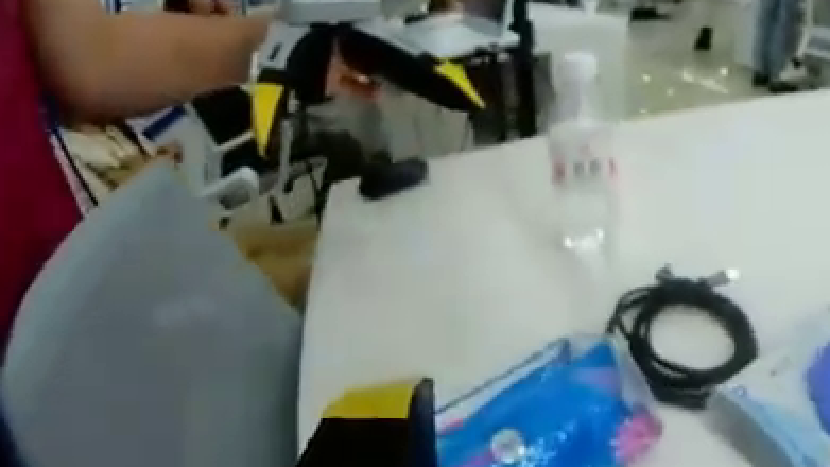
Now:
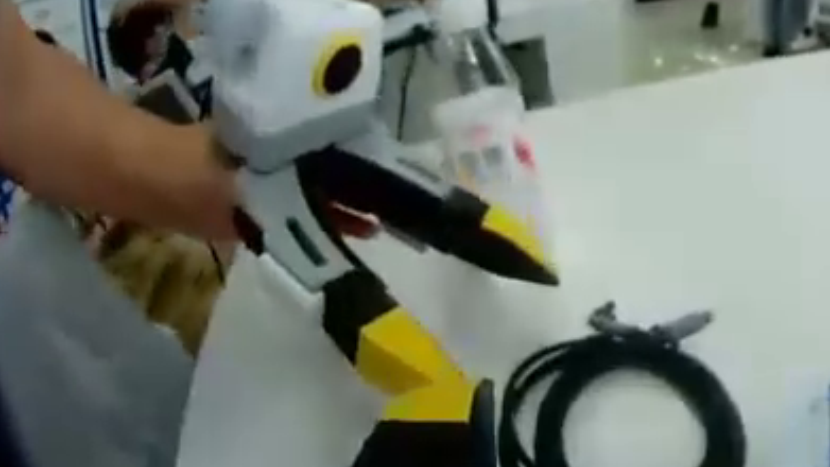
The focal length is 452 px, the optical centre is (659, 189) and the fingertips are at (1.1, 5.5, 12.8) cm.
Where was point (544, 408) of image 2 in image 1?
[637, 323]
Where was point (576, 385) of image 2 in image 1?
[654, 311]
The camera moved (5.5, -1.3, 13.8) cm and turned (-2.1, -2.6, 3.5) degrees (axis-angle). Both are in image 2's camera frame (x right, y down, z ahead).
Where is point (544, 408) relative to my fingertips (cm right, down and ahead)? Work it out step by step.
Same point in image 1: (637, 323)
Lens distortion: too large to triangulate
Depth by eye ≈ 18.2 cm
Right of the camera ≈ -5.2 cm
Down from the camera ≈ 9.9 cm
Offset = (right, down, depth) − fingertips = (-5.2, 9.9, 18.2) − (1.1, 5.5, 12.8) = (-6.3, 4.4, 5.4) cm
Would closing now pinch that exact spot? no
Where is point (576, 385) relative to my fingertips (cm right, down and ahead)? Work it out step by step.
Same point in image 1: (654, 311)
Lens distortion: too large to triangulate
Depth by eye ≈ 19.4 cm
Right of the camera ≈ -3.9 cm
Down from the camera ≈ 9.1 cm
Offset = (right, down, depth) − fingertips = (-3.9, 9.1, 19.4) − (1.1, 5.5, 12.8) = (-5.0, 3.6, 6.6) cm
Would closing now pinch that exact spot? no
